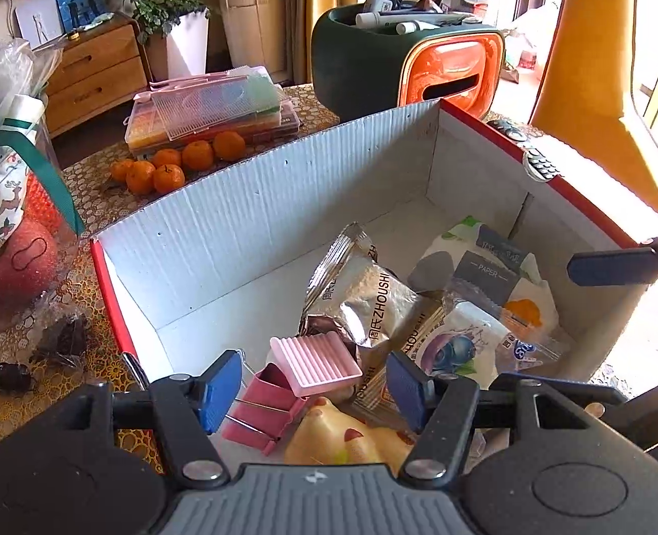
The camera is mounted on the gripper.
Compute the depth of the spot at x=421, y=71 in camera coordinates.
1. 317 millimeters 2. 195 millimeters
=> 1
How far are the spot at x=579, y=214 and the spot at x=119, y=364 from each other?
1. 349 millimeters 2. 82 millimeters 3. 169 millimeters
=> 1
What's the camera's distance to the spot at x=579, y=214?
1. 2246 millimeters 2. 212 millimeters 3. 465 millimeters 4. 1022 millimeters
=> 2
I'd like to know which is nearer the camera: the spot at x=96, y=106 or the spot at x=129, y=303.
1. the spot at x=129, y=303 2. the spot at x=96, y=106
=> 1
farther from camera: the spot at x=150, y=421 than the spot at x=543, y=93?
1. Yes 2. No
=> 2
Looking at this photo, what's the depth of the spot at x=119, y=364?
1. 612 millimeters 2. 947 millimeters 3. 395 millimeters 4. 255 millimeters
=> 4
